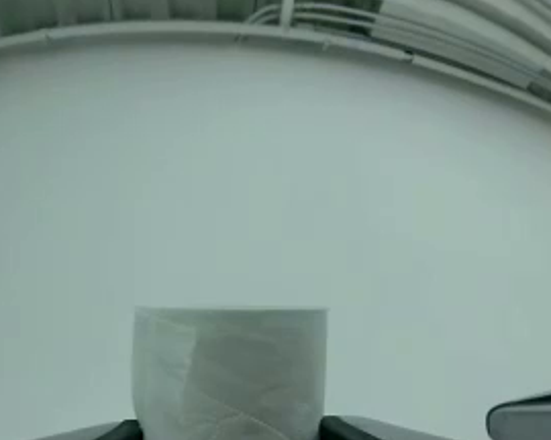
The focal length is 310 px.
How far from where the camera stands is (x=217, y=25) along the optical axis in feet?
3.559

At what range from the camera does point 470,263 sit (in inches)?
28.55

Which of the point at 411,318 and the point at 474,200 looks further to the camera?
the point at 474,200

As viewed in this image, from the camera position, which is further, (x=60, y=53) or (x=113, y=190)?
(x=60, y=53)

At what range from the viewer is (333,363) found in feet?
1.592

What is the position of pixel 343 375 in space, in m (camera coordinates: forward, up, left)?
(0.476, -0.257, -0.122)

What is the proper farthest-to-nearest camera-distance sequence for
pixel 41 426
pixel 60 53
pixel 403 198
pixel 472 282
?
pixel 60 53 → pixel 403 198 → pixel 472 282 → pixel 41 426

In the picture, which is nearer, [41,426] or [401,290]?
[41,426]

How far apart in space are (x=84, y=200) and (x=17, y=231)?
15.3 cm

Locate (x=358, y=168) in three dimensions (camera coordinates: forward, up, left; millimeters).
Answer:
(832, 140, -220)

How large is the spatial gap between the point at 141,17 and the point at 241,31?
0.555 meters

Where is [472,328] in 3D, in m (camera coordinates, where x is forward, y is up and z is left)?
(0.607, -0.220, -0.438)

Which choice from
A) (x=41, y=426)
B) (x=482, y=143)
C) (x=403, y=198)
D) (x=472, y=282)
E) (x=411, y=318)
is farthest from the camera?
(x=482, y=143)

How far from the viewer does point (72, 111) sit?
0.745 meters

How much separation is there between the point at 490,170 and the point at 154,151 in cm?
111.9

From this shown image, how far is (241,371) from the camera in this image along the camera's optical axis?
66mm

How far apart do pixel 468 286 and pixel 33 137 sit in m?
1.139

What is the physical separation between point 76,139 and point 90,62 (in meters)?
0.468

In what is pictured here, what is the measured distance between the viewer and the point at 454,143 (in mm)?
1078

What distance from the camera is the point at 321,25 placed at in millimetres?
1259

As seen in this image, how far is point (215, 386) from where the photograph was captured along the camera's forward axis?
6.3 cm

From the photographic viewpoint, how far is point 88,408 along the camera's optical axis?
0.341 meters

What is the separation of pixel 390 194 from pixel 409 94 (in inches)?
26.75
